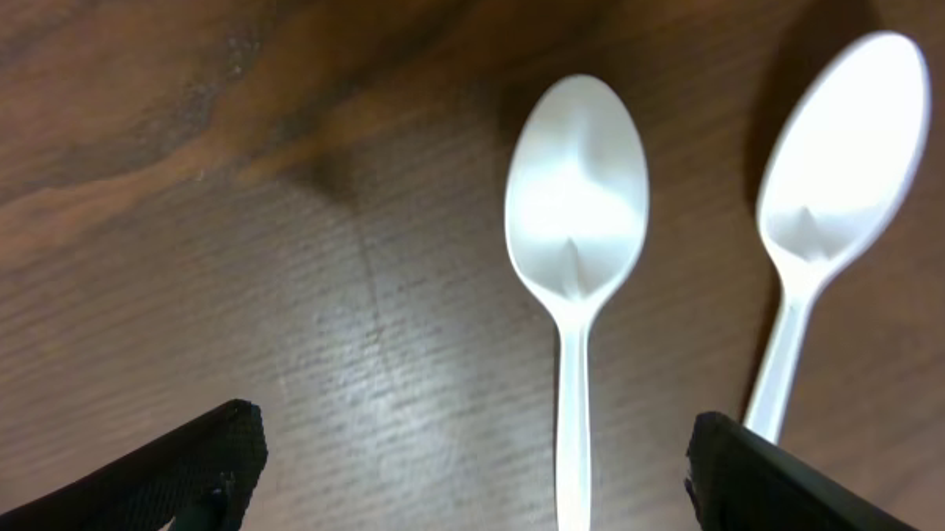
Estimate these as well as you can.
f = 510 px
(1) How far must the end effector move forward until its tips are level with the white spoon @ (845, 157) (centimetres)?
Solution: 5.9 centimetres
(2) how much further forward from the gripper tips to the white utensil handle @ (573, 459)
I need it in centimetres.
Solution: 5.5 centimetres
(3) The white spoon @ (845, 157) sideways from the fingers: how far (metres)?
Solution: right: 0.097 metres
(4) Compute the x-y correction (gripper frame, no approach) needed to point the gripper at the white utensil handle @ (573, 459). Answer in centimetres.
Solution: right: 3.3 centimetres / down: 6.0 centimetres
